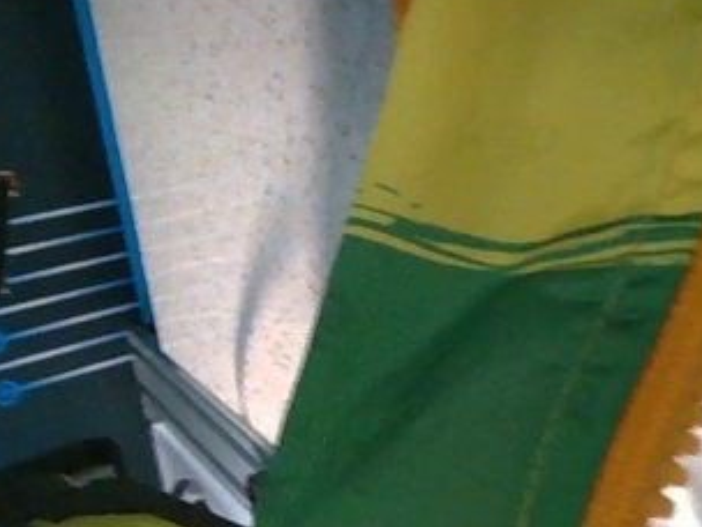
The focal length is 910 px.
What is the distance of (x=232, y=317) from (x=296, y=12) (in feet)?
0.601

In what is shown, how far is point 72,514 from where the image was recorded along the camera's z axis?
0.503 feet

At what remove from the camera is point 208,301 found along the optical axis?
1.600ft

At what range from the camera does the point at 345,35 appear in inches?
11.69

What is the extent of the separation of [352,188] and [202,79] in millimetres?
129

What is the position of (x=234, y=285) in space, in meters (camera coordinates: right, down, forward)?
(-0.054, 0.011, 0.445)

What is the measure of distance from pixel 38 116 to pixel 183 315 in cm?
17.0

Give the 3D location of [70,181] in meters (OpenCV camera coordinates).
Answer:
(-0.177, -0.051, 0.622)

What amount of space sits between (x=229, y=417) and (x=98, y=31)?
8.71 inches

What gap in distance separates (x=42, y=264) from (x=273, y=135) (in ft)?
1.026

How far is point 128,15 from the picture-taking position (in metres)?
0.480

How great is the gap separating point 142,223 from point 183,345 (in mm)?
75

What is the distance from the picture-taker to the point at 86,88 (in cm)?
61.6

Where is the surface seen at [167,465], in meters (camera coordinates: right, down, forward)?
(-0.129, 0.145, 0.661)

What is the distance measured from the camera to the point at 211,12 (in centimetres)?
38.6

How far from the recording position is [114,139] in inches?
23.55

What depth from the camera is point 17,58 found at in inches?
23.36

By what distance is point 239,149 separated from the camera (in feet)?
1.306
